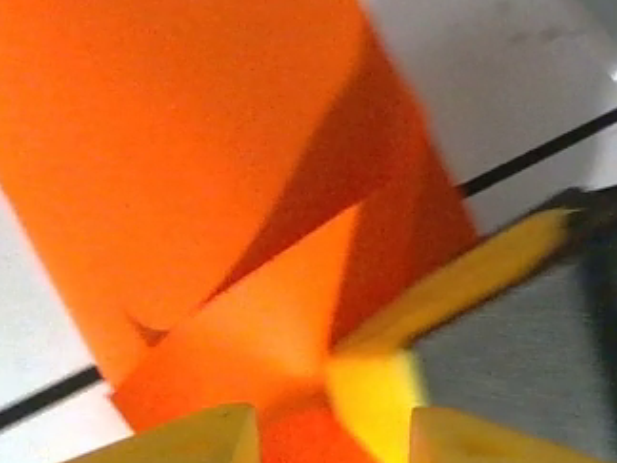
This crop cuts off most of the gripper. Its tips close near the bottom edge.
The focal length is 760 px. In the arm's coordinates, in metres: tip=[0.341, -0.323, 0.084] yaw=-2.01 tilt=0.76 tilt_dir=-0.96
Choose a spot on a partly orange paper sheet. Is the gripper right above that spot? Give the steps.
Partly orange paper sheet: pixel (191, 115)
Spot straight below the gripper: (180, 387)
Error right in the image ≈ 0.001 m
Error up in the image ≈ 0.059 m
Image right, in the arm's axes = (cos(yaw), sin(yaw)) = (cos(-2.01), sin(-2.01)) = (-0.425, -0.905)
Image up, in the arm's axes = (-sin(yaw), cos(yaw)) = (0.905, -0.425)
Move = error right × image right + error up × image up = 0.001 × (-0.425, -0.905) + 0.059 × (0.905, -0.425) = (0.053, -0.026) m
Target = tip + move = (0.341, -0.323) + (0.053, -0.026) = (0.394, -0.349) m
Distance to move = √(0.053² + (-0.026)²) = 0.059 m
Lined up (within 0.02 m)? 0.059 ≥ 0.02, so no
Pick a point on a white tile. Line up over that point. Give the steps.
White tile: pixel (8, 340)
Spot straight below the gripper: (180, 387)
Error right in the image ≈ -0.034 m
Error up in the image ≈ 0.011 m
Image right, in the arm's axes = (cos(yaw), sin(yaw)) = (cos(-2.01), sin(-2.01)) = (-0.425, -0.905)
Image up, in the arm's axes = (-sin(yaw), cos(yaw)) = (0.905, -0.425)
Move = error right × image right + error up × image up = -0.034 × (-0.425, -0.905) + 0.011 × (0.905, -0.425) = (0.024, 0.026) m
Target = tip + move = (0.341, -0.323) + (0.024, 0.026) = (0.365, -0.297) m
Distance to move = √(0.024² + 0.026²) = 0.035 m
Lined up before the move (within 0.02 m)? 0.035 ≥ 0.02, so no
